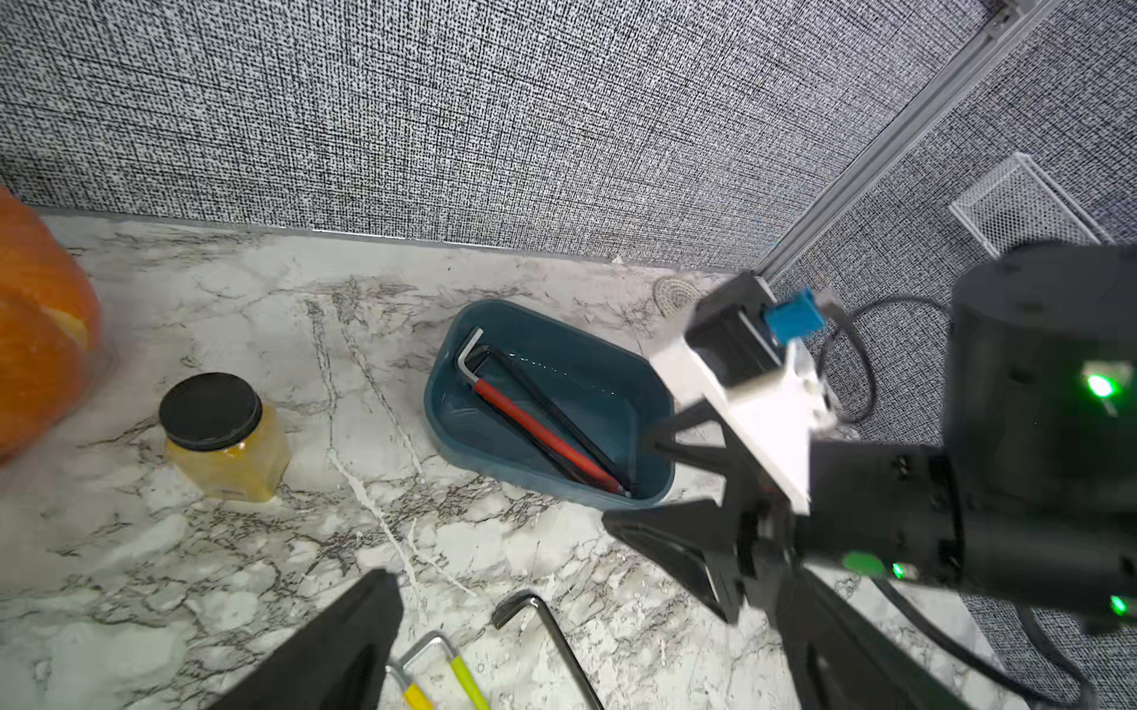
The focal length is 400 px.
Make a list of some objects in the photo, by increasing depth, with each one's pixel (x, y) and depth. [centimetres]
yellow jar black lid: [208, 412]; 22.5 cm
teal plastic bin: [612, 393]; 47.9 cm

